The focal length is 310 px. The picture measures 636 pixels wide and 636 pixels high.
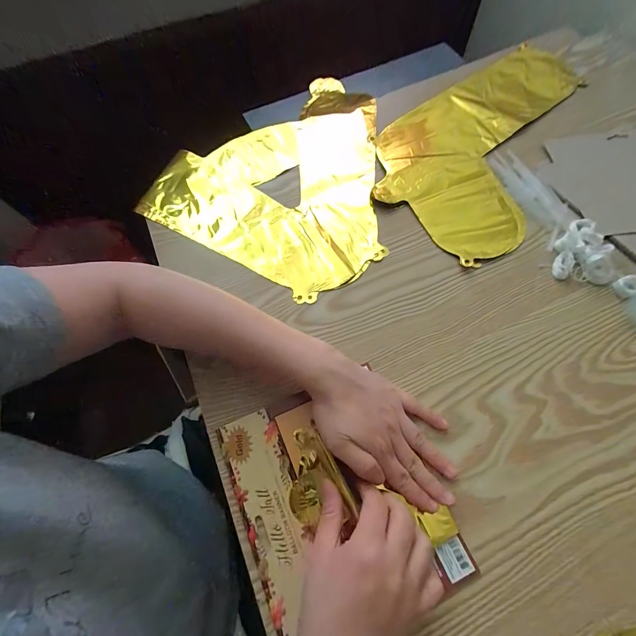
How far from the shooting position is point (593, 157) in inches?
16.64

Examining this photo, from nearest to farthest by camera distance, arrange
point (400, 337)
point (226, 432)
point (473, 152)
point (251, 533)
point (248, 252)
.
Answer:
1. point (251, 533)
2. point (226, 432)
3. point (400, 337)
4. point (248, 252)
5. point (473, 152)

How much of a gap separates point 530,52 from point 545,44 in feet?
0.128

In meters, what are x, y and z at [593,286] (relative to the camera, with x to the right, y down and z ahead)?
(0.313, -0.036, 0.351)

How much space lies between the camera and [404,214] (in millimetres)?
400

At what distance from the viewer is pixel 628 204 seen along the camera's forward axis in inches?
15.38

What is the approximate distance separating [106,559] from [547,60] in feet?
2.838

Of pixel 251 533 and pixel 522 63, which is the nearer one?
pixel 251 533

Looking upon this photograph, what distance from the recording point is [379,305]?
0.349 meters

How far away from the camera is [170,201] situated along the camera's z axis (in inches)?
16.50

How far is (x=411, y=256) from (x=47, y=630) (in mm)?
420

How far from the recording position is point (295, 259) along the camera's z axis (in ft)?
1.248

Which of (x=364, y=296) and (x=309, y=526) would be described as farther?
(x=364, y=296)

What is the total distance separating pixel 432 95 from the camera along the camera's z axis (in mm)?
484

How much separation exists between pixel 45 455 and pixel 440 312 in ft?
1.228

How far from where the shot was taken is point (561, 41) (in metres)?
0.534

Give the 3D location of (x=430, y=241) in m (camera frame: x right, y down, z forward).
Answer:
(0.139, -0.095, 0.383)

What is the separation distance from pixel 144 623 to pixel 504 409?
1.159ft

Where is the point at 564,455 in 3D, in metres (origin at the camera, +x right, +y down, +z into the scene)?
(0.226, 0.126, 0.283)

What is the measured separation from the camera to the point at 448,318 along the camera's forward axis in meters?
0.341

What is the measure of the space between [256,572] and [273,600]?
0.077 ft

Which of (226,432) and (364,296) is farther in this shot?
(364,296)

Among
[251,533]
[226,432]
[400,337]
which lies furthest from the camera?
[400,337]
